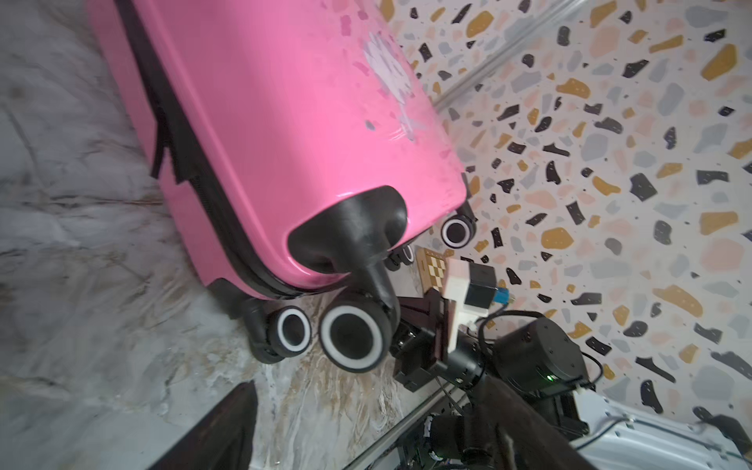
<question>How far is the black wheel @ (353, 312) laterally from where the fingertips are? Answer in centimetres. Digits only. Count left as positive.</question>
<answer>+1.3</answer>
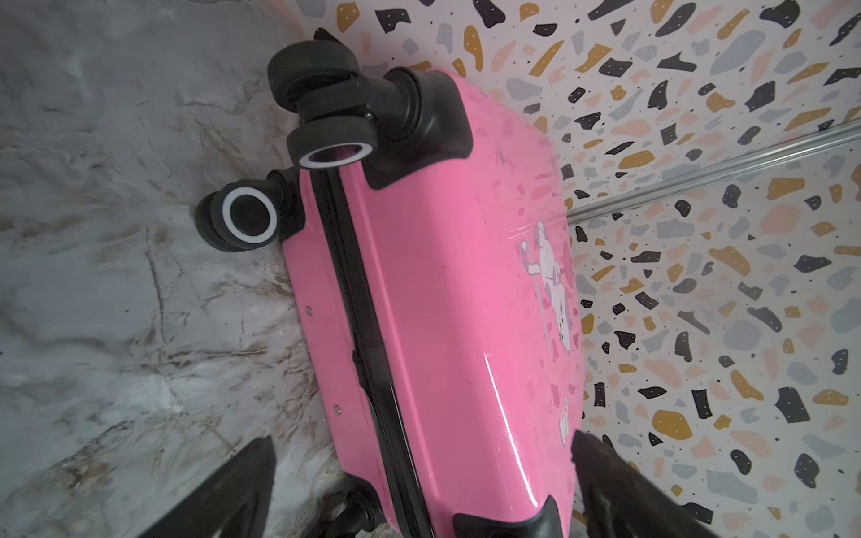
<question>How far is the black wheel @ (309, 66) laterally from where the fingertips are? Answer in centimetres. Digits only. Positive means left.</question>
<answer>+6.2</answer>
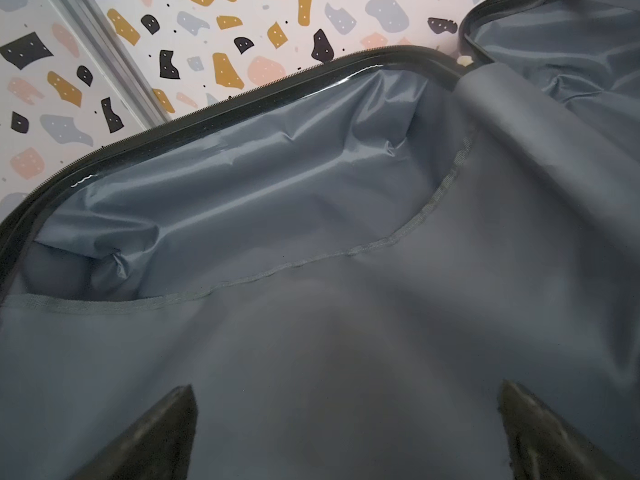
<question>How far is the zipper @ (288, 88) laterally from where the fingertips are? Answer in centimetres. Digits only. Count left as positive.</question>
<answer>+6.0</answer>
